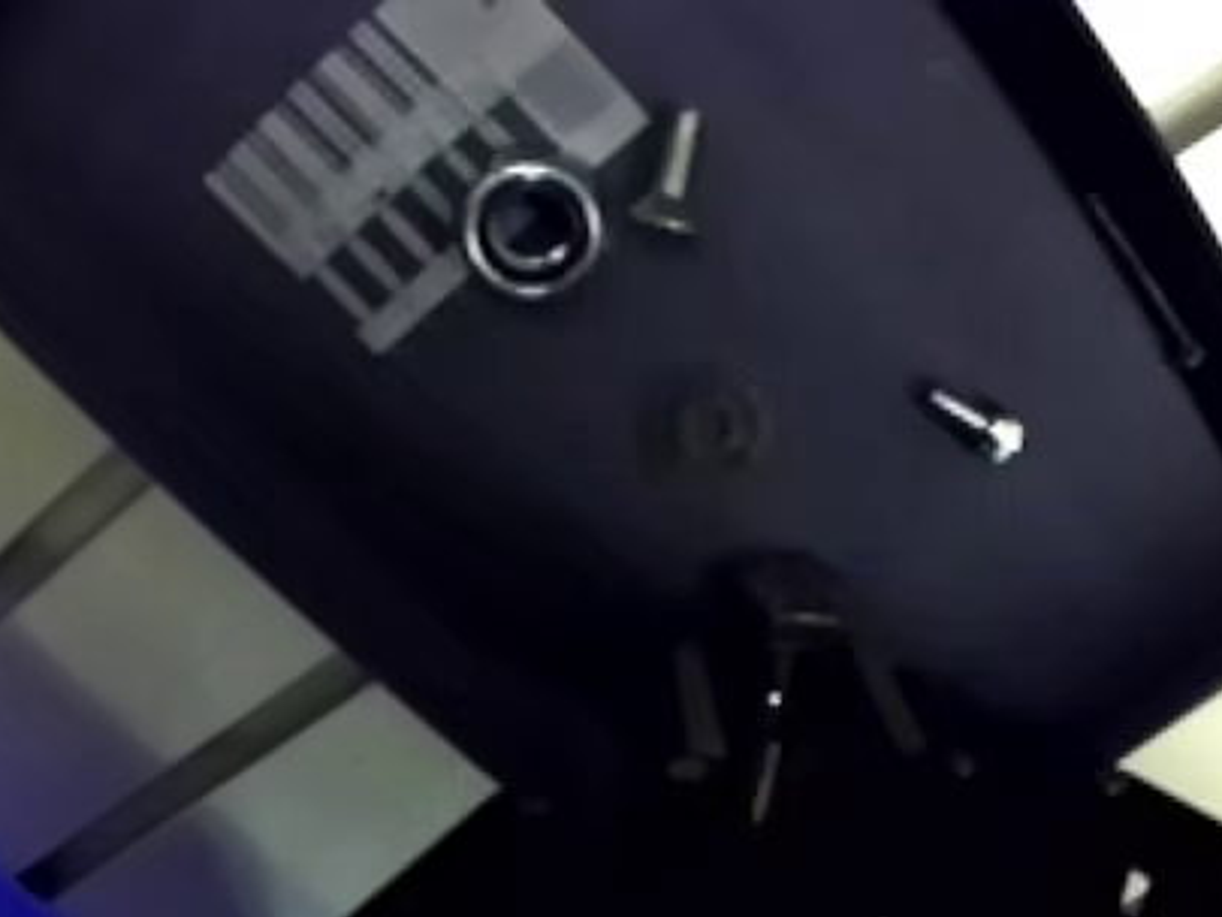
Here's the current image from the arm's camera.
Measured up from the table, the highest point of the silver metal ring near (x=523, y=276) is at 1.8 cm.
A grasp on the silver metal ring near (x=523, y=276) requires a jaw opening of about 1.8 cm.
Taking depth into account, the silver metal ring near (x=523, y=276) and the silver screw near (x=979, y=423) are 6.9 cm apart.
